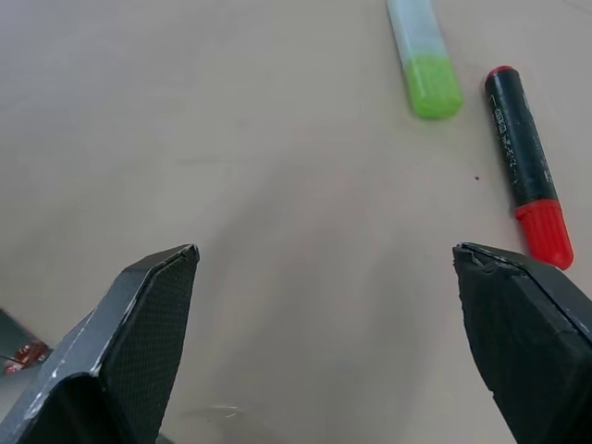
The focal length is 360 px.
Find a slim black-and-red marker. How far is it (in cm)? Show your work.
Position in the image: (539, 213)
Opposite edges: (508, 175), (547, 163)
Apparent span = sqrt((547 - 508)^2 + (175 - 163)^2) = 41 px
Real span: about 2.0 cm
Depth = focal length * real span / apparent span = 360 * 2.0 / 41 = 17.6 cm
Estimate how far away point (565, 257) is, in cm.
16.6
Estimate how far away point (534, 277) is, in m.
0.069
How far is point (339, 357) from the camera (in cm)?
12.0
